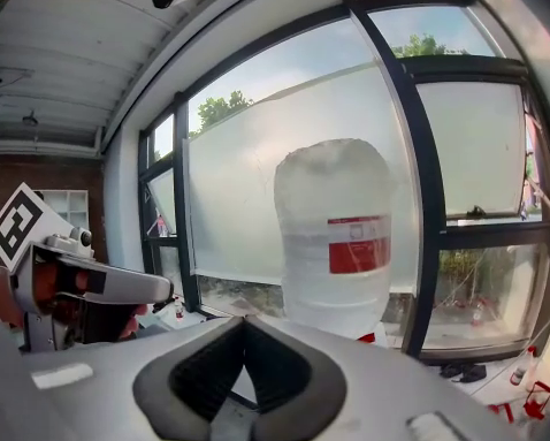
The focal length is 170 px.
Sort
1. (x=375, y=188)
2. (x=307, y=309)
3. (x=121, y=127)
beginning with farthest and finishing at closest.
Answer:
(x=121, y=127), (x=307, y=309), (x=375, y=188)

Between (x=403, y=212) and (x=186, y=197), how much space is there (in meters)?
1.554

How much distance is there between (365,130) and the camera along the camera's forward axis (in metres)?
0.836

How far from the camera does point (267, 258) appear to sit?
1.109 metres

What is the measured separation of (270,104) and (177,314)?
1769 millimetres

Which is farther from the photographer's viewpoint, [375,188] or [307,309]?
[307,309]

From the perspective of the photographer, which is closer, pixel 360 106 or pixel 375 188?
pixel 375 188

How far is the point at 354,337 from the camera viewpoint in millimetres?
313

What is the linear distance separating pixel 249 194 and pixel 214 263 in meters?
0.637

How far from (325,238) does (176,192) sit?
1.476m

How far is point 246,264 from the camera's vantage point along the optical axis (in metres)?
1.183

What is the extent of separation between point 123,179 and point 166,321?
5.676 ft

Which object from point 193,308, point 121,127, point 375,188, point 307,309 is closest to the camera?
point 375,188

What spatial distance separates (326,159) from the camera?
31.8 centimetres

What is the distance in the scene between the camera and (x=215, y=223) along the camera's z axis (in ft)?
4.288

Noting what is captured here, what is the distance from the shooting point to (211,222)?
52.29 inches

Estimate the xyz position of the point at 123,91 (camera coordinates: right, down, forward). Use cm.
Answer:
(-170.3, -159.4, 132.3)

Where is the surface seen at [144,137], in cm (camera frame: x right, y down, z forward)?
(-170.5, -116.0, 182.3)

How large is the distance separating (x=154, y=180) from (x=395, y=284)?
7.956ft

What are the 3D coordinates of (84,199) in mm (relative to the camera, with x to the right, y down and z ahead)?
(-2819, -366, 1682)

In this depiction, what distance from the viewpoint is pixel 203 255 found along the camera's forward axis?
1.387 metres

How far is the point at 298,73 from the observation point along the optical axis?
0.966 meters

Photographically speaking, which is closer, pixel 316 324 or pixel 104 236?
pixel 316 324
